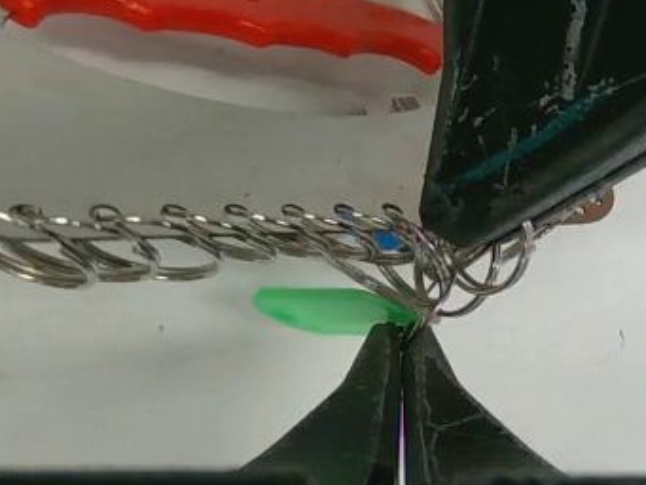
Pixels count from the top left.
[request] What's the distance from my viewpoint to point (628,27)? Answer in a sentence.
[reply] The distance between the lens and point (628,27) is 3.5 in.
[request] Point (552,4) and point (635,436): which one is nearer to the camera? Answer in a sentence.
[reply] Between point (552,4) and point (635,436), the one that comes first in depth is point (552,4).
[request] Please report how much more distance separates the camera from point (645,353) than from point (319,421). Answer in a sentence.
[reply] Relative to point (319,421), point (645,353) is further back by 8.7 in.
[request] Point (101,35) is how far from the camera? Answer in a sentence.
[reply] The estimated depth of point (101,35) from the camera is 6.9 in.
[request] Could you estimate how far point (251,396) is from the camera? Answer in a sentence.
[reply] The depth of point (251,396) is 8.6 in.
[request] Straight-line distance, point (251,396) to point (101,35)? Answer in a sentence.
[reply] The direct distance between point (251,396) and point (101,35) works out to 4.1 in.
